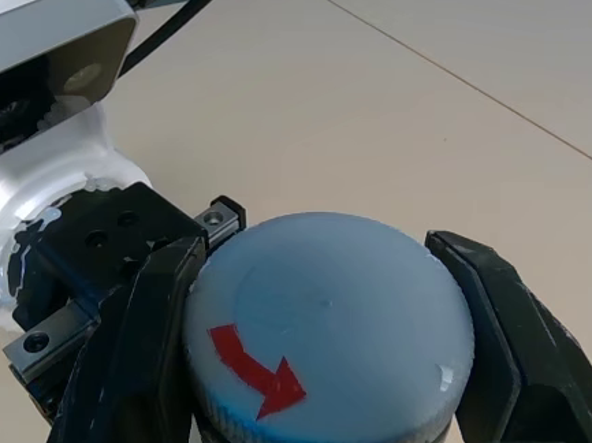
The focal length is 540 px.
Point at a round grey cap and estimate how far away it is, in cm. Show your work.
Location: (330, 345)
Edges: (184, 319), (472, 365)
Span in the image = sqrt((472 - 184)^2 + (365 - 319)^2) = 292 px
True span: about 4.9 cm
Depth = focal length * true span / span in the image = 540 * 4.9 / 292 = 9.1 cm
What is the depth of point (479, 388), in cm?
9.0
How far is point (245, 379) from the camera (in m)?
0.09
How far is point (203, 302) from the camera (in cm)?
9.6
